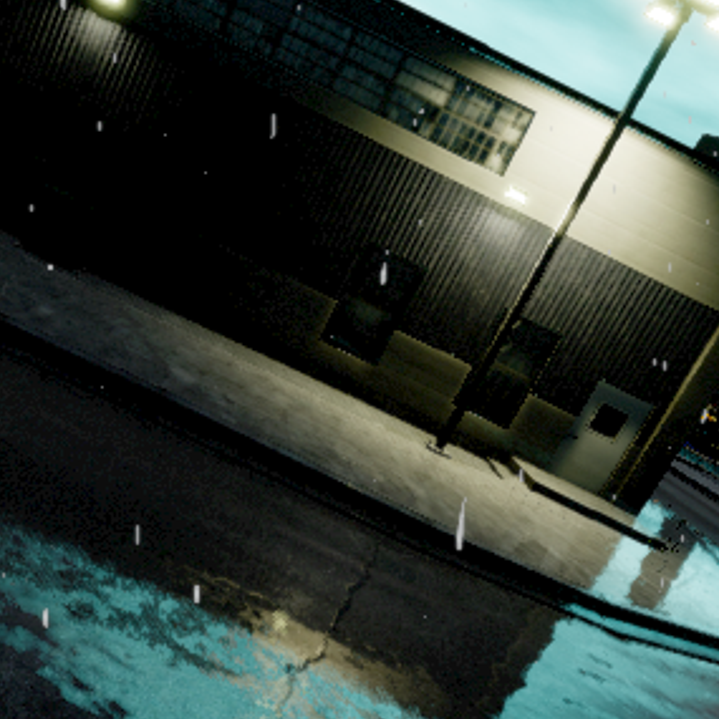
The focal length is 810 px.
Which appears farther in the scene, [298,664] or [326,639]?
[326,639]

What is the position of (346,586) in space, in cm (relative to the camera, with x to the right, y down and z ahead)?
(-17, 238, 833)

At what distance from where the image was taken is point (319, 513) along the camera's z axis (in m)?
10.1

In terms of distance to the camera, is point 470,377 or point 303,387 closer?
point 303,387

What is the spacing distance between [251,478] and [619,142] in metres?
12.9

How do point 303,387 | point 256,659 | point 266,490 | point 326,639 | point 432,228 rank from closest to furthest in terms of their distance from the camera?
point 256,659 → point 326,639 → point 266,490 → point 303,387 → point 432,228

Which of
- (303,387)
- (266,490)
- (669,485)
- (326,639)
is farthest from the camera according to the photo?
(669,485)

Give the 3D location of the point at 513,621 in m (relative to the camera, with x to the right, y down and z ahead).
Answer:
(1.80, 3.22, 10.05)

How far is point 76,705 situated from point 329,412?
10797 mm

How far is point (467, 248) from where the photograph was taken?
751 inches

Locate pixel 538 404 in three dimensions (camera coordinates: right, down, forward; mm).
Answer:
(4051, 1146, 19844)

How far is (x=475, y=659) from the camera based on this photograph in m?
8.29

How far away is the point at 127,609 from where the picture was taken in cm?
569

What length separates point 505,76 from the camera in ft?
60.8

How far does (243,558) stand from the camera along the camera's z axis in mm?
7632

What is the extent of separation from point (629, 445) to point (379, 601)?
1338 cm

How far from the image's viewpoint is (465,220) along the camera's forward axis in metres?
19.0

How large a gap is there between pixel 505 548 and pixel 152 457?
18.9 ft

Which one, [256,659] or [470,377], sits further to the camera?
[470,377]

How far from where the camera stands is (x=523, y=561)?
11885 mm

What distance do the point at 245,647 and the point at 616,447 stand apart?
51.8 feet

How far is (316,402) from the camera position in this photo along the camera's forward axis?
15.5 metres

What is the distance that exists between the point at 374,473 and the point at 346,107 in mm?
9342
